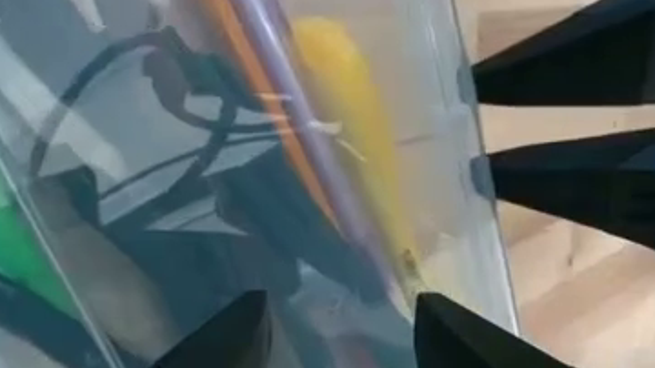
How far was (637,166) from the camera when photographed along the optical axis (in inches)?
5.43

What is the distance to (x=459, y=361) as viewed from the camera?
0.084 m

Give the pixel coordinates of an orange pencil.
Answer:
(273, 102)

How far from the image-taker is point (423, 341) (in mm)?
99

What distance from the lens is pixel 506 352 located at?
80 millimetres

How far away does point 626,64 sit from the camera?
15.0cm

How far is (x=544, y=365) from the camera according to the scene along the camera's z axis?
76 millimetres

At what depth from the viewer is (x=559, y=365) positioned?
0.250ft
